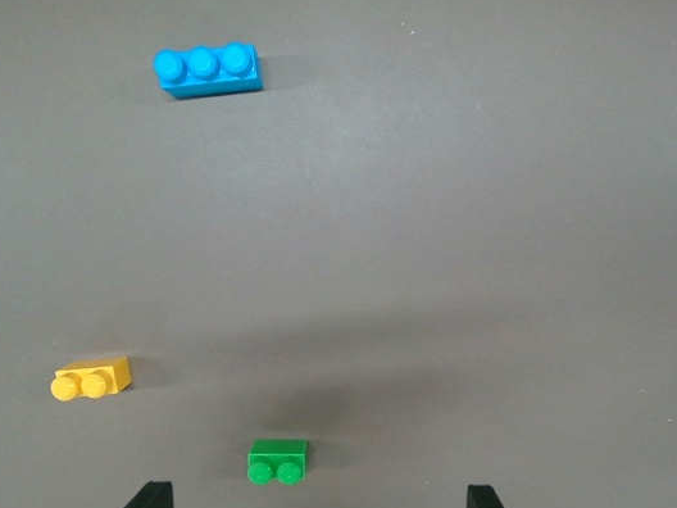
Prompt: Were the photo printed and hung upside down on a wall, which of the green two-stud brick at column 271, row 458 or the block at column 203, row 71 would be seen nearer the floor?
Response: the block

Prompt: Would the block at column 203, row 71 have a bigger row number than the green two-stud brick at column 271, row 458 in an image array where row 0 is the top?
Response: no

